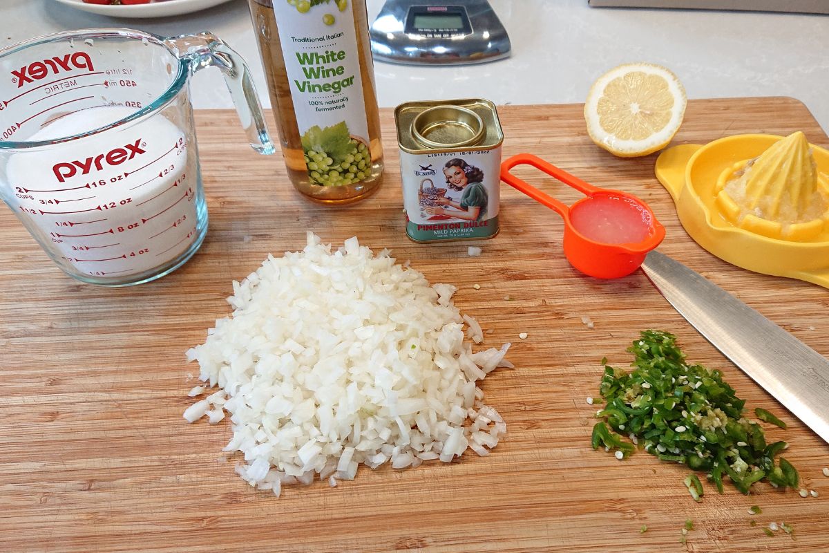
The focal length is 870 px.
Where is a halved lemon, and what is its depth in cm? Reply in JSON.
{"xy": [635, 109], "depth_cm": 56.7}
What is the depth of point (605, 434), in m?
0.431
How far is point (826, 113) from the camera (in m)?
0.653
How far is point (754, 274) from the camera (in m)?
0.506
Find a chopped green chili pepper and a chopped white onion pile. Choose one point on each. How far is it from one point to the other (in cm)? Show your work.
Chopped green chili pepper: pixel (687, 418), depth ~ 42.1 cm
Chopped white onion pile: pixel (343, 369), depth ~ 43.2 cm
Offset in the image plane ~ 16.9 cm
Depth offset = 43.2 - 42.1 = 1.1 cm
Total distance = sqrt(offset in the image plane**2 + depth offset**2) = sqrt(16.9**2 + 1.1**2) = 16.9 cm
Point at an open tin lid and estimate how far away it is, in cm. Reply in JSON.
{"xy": [448, 127], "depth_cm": 50.3}
